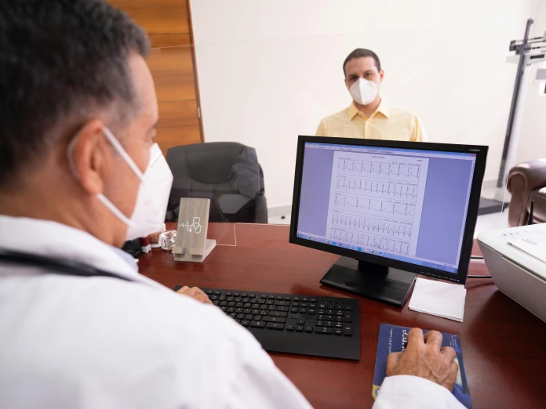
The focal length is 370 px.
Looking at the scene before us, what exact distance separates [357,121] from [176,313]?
73.4 inches

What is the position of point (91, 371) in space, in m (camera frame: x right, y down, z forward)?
(-0.17, 0.16, 0.35)

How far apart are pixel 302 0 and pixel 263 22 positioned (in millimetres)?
387

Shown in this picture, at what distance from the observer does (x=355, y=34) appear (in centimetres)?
208

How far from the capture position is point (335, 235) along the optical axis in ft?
3.40

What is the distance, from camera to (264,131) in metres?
2.26

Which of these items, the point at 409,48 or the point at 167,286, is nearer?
the point at 167,286

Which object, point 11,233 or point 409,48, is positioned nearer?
point 11,233

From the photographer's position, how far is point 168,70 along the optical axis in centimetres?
209

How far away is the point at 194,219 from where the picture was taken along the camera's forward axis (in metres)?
1.26

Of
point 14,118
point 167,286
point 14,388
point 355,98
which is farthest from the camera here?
point 355,98

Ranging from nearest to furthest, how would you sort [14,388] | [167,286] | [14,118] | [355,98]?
[14,388] < [14,118] < [167,286] < [355,98]

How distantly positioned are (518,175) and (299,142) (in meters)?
2.29

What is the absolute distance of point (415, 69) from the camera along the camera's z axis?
6.93 feet

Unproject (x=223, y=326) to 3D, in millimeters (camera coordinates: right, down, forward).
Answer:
(-59, 146, 439)

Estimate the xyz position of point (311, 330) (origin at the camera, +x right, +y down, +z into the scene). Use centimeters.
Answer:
(9, 29, 83)

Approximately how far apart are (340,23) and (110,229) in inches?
129

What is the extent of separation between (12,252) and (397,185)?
80 centimetres

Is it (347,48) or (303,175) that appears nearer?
(303,175)

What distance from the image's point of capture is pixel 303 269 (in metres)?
1.12

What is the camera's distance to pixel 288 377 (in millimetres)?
710

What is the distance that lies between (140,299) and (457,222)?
741 mm

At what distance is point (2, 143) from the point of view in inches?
16.5
